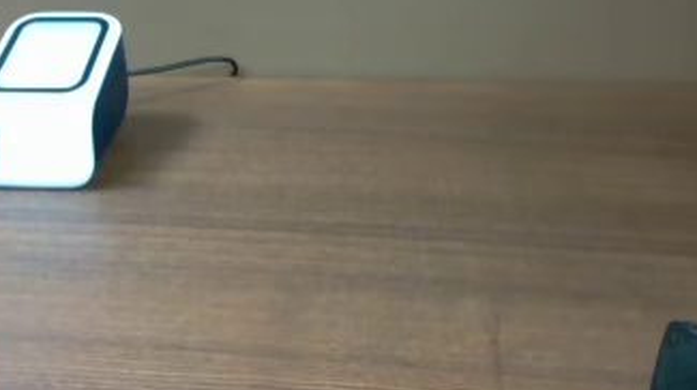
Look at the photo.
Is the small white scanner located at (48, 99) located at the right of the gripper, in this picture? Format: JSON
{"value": false}

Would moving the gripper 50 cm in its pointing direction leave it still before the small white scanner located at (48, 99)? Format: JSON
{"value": false}

